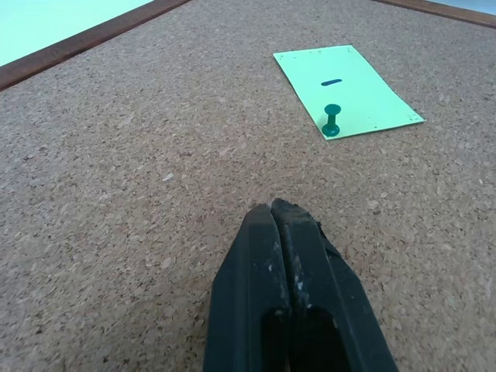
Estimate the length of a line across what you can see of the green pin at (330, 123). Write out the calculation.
True span ~ 1.4 cm
Endpoints: (330, 136), (331, 104)
Span in the image = sqrt((331 - 330)**2 + (136 - 104)**2) = 32 px
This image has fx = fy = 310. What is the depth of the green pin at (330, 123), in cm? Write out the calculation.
Depth = focal length * true span / span in the image = 310 * 1.4 / 32 = 13.6 cm
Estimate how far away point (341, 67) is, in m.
0.173
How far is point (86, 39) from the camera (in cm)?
18.6
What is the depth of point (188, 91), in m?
0.156
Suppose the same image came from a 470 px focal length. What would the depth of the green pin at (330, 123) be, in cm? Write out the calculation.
Depth = focal length * true span / span in the image = 470 * 1.4 / 32 = 20.6 cm
